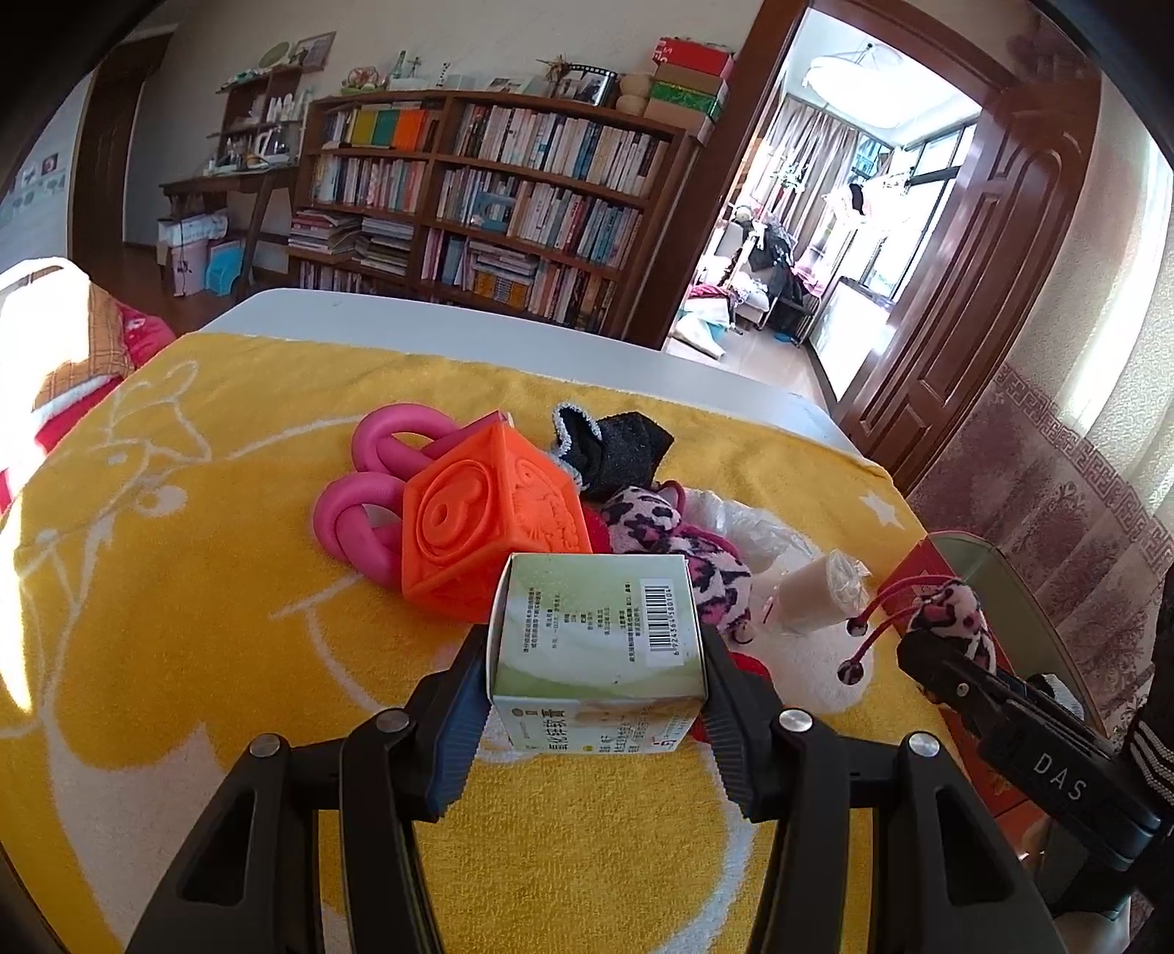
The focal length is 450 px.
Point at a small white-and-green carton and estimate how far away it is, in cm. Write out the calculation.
Position in the image: (593, 664)
Edges: (488, 653), (701, 655)
Apparent size = sqrt((701 - 488)**2 + (655 - 653)**2) = 213 px
True size ~ 5.0 cm
Depth = focal length * true size / apparent size = 450 * 5.0 / 213 = 10.6 cm
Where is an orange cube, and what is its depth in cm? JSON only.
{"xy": [495, 498], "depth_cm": 14.4}
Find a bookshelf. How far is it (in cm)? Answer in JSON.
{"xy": [507, 203], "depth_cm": 123.4}
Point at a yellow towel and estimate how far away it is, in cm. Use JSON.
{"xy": [642, 853], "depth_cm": 12.7}
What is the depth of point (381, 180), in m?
1.26
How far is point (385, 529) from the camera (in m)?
0.18
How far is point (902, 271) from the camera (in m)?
2.66
